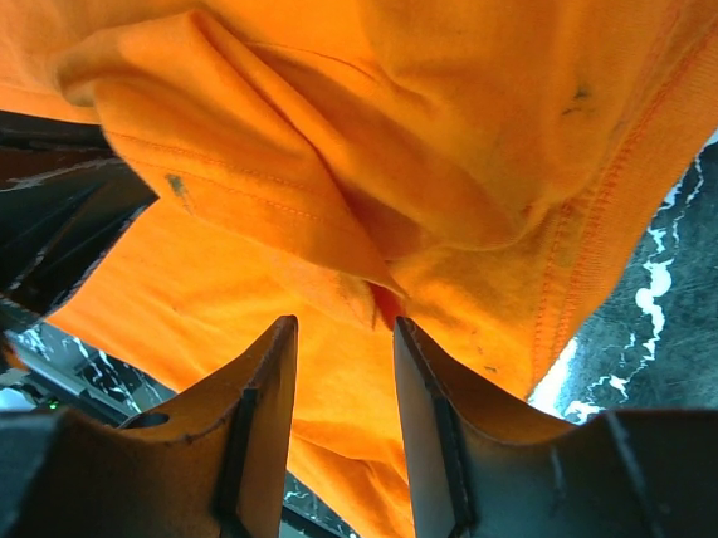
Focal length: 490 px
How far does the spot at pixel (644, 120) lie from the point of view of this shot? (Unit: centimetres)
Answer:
About 11.2cm
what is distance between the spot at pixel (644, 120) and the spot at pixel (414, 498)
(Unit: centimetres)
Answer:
About 10.0cm
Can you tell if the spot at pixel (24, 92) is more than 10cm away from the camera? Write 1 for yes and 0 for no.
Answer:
1
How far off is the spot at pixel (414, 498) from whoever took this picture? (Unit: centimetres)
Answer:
About 11.0cm
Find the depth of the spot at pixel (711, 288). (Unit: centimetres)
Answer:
About 13.4cm
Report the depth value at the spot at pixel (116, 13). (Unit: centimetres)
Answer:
About 17.1cm
